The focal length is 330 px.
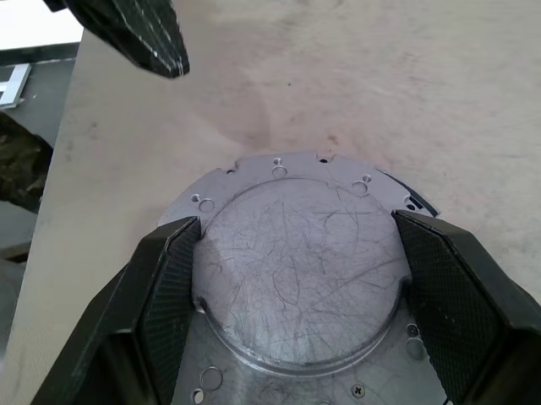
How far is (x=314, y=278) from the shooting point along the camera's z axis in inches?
3.52

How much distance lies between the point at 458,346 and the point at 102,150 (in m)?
0.161

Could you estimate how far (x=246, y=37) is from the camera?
0.654 ft

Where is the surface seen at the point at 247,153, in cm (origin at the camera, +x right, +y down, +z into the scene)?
(-0.9, -2.2, 15.7)

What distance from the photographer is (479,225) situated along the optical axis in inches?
5.09

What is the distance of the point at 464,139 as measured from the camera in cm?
15.4

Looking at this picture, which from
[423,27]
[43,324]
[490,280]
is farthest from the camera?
[423,27]

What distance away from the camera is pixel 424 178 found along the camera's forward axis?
0.144 metres

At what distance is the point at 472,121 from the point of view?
0.523 ft

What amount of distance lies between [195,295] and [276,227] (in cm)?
3.0

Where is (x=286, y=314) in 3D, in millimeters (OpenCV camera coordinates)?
(5, 29, 84)

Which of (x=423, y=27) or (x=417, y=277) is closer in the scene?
(x=417, y=277)

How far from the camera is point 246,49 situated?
194 mm

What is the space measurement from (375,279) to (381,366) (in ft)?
0.069

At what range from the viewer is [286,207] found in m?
0.102

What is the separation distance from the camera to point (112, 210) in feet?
0.465

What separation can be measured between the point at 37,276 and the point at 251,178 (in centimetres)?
9.4

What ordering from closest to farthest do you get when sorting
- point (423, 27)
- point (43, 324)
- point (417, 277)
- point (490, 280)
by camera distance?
point (490, 280) → point (417, 277) → point (43, 324) → point (423, 27)

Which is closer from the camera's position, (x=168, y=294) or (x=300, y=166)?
(x=168, y=294)

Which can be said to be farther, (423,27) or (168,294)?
(423,27)

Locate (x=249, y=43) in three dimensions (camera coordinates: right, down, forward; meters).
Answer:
(-0.010, -0.093, 0.196)

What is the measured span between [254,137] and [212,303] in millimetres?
95

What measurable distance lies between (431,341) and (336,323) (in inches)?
0.87
